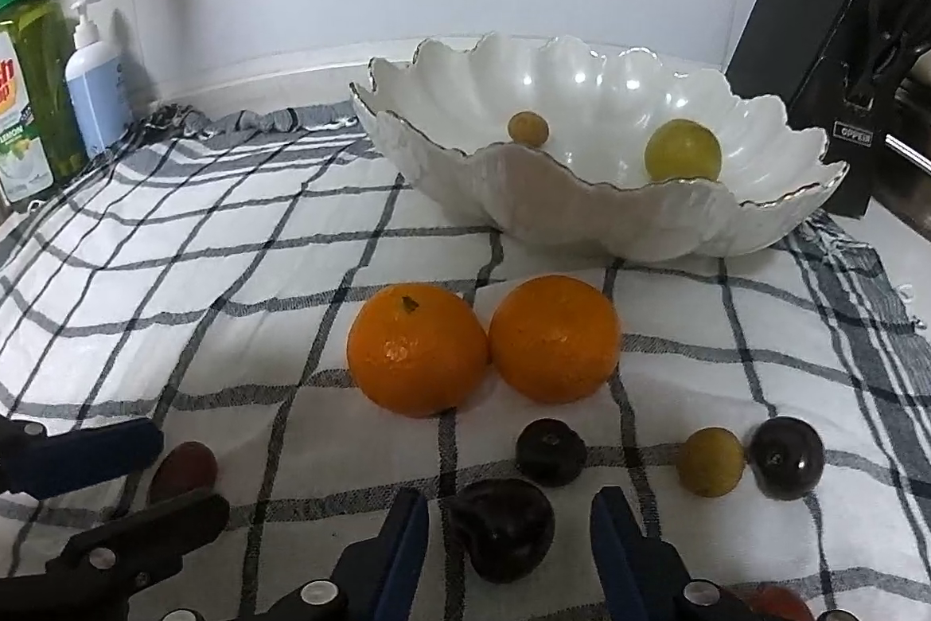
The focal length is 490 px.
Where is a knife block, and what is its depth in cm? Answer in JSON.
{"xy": [820, 83], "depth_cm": 24.8}
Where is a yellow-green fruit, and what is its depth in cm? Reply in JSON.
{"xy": [710, 460], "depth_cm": 14.2}
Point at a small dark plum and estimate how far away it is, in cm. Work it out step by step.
Pixel: (550, 452)
Edges: (518, 436), (583, 469)
Size in the image = √((583 - 518)² + (469 - 436)²) = 73 px
Real size ≈ 2.3 cm
Distance = focal length × real size / size in the image = 490 × 2.3 / 73 = 15.4 cm
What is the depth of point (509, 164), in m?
0.163
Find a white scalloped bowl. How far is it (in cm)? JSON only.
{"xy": [582, 216], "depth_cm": 18.2}
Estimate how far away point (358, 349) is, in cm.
15.5
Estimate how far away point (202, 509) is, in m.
0.115
